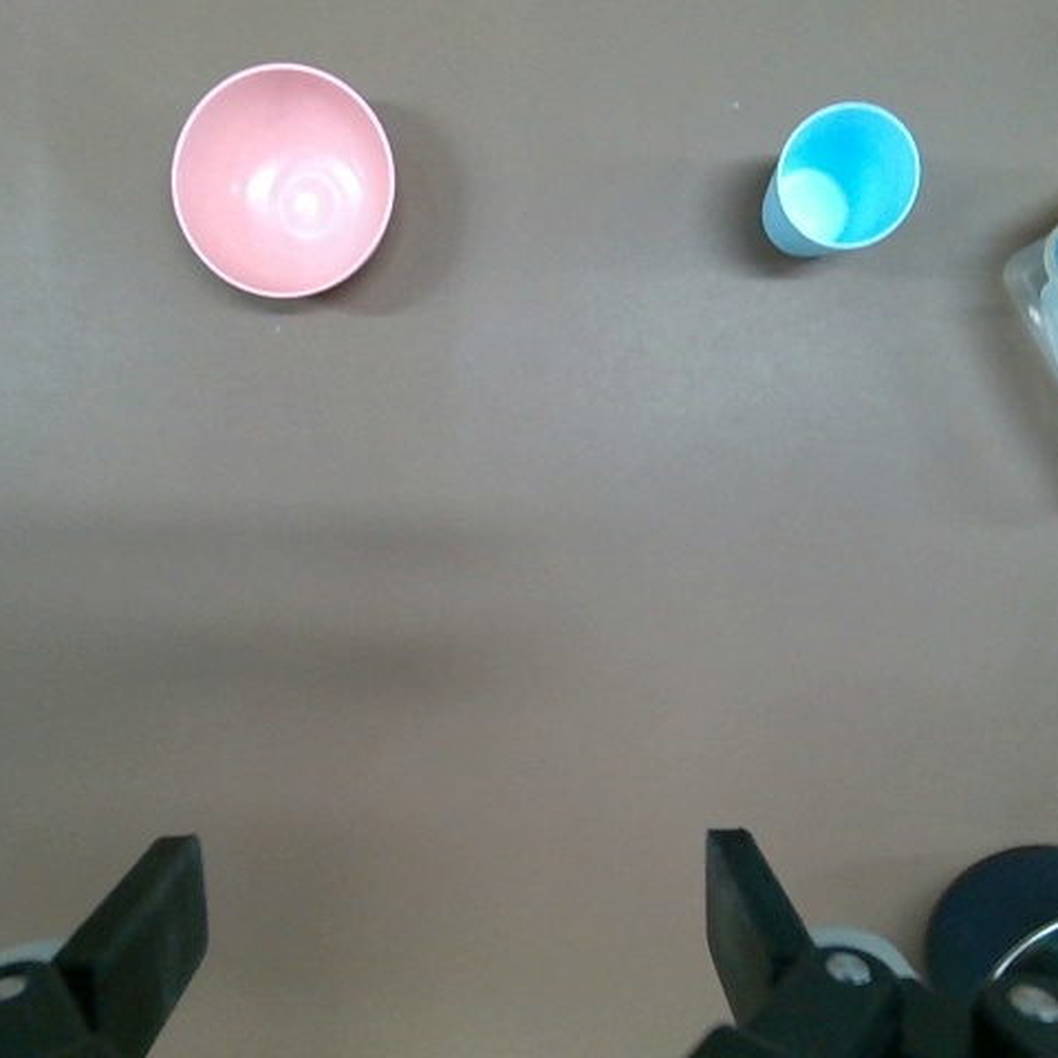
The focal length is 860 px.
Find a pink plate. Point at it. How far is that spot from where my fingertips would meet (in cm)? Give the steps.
Where the fingertips would meet: pixel (458, 843), depth ≈ 16.4 cm
Pink plate: pixel (281, 166), depth ≈ 54.8 cm
Ahead = object depth − fingertip depth = 54.8 − 16.4 = 38.4 cm
Right of the fingertips ≈ -14.0 cm
Down from the fingertips ≈ -29.6 cm
Total distance = √(ahead² + right² + down²) = √(38.4² + (-14.0)² + (-29.6)²) = 50.5 cm
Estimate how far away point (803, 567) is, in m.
0.571
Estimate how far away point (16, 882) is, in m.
0.637
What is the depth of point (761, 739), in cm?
58.8
